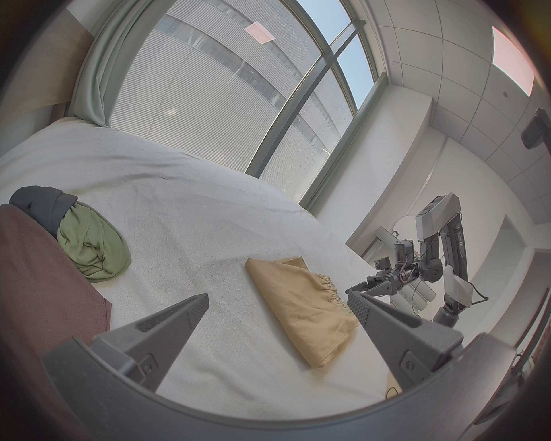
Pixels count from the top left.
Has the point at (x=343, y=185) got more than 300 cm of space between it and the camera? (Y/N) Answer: N
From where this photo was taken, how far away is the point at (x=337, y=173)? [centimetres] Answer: Estimated at 203.5 cm.
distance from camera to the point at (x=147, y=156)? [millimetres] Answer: About 479 mm from the camera.
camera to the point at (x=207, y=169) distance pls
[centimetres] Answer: Maybe 81.9 cm.
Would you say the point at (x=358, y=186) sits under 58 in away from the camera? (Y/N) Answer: N
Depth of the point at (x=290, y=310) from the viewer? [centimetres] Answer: Depth: 23.9 cm.
